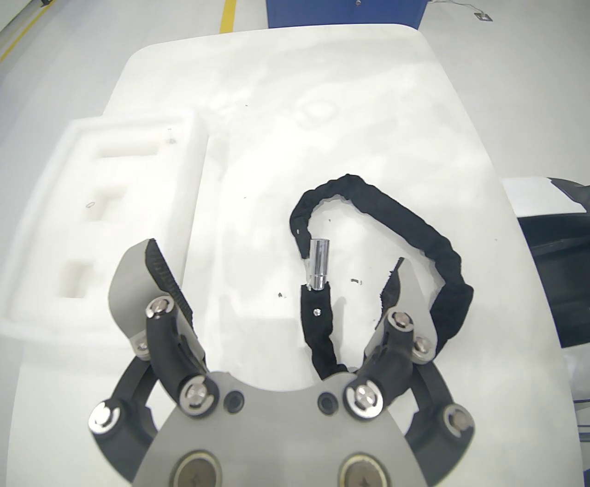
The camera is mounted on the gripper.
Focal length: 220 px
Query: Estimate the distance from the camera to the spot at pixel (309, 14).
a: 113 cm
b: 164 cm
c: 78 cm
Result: c
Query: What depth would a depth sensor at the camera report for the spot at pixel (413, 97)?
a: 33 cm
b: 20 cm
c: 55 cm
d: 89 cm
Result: a
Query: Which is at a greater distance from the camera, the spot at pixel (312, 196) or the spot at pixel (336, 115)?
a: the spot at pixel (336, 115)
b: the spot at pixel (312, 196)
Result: a
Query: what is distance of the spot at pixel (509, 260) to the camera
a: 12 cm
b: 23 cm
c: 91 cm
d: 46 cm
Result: b
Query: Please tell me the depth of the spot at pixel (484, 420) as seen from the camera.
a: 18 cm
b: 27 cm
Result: a
